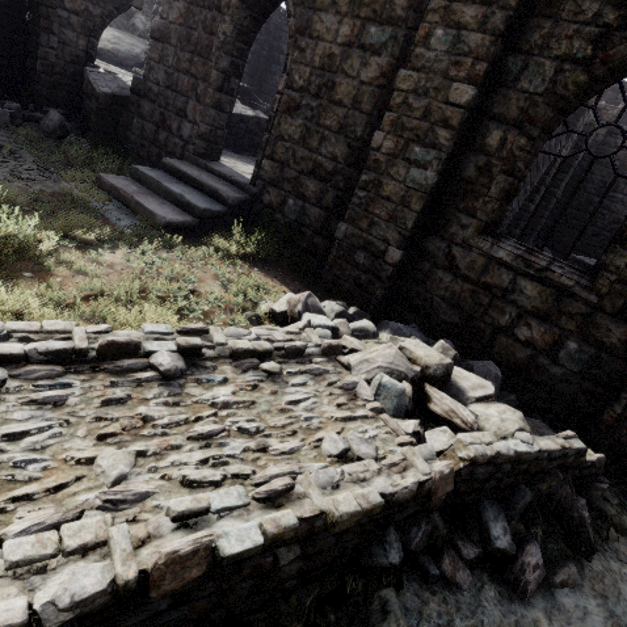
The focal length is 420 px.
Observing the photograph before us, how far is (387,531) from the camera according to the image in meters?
3.28

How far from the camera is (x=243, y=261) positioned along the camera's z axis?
780 cm

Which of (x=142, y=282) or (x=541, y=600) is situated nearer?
(x=541, y=600)

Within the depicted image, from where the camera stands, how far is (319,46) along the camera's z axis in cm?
785

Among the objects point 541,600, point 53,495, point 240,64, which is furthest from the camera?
point 240,64

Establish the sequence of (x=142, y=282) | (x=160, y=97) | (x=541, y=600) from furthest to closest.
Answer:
1. (x=160, y=97)
2. (x=142, y=282)
3. (x=541, y=600)

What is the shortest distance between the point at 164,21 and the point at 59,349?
408 inches

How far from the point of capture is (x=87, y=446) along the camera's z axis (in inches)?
101

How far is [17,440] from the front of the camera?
2.43 metres

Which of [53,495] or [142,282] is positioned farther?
[142,282]

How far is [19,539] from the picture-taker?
188cm

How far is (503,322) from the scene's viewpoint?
22.2 ft

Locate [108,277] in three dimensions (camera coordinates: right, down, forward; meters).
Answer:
(-2.77, -0.49, 5.63)

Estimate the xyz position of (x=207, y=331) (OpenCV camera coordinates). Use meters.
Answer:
(-0.96, 0.16, 3.82)

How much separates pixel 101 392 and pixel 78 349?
0.38m

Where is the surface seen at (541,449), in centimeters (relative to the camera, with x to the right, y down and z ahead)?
(214, 127, 400)

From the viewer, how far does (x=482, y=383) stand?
5.08m

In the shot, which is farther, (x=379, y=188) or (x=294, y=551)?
(x=379, y=188)

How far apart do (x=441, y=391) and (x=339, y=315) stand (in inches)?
70.9

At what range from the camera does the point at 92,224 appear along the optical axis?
22.1ft

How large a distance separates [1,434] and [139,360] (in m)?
0.98

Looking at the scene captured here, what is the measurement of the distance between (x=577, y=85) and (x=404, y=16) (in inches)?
119

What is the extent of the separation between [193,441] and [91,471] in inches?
25.4
